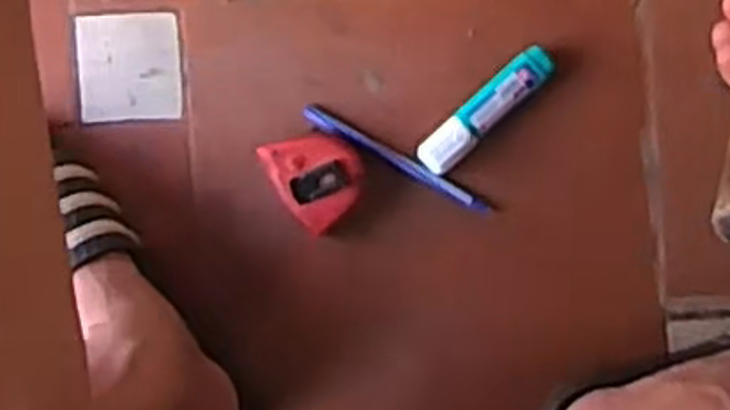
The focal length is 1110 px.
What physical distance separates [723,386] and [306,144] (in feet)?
0.936

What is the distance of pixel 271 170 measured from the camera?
693 mm

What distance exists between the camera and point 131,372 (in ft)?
1.983

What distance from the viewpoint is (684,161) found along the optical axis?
29.12 inches

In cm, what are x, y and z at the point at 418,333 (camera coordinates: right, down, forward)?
(3.5, 8.5, 74.5)

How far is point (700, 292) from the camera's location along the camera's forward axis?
75.1 centimetres

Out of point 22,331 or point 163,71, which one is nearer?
point 22,331

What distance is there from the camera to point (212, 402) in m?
0.665

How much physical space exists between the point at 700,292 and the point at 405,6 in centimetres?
27.3

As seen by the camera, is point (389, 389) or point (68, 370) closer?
point (68, 370)

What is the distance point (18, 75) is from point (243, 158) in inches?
9.92

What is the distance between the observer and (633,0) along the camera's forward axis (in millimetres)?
736

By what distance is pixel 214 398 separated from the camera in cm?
66.6

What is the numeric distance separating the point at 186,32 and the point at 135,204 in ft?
0.381

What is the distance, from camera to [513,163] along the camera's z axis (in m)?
0.741

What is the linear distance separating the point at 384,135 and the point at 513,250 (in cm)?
11.6

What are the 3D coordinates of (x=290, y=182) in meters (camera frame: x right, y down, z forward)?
(-0.046, -0.014, 0.692)

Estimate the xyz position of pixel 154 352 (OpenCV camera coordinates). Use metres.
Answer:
(-0.119, 0.083, 0.624)

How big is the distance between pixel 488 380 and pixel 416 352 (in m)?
0.052

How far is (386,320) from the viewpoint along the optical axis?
2.432ft
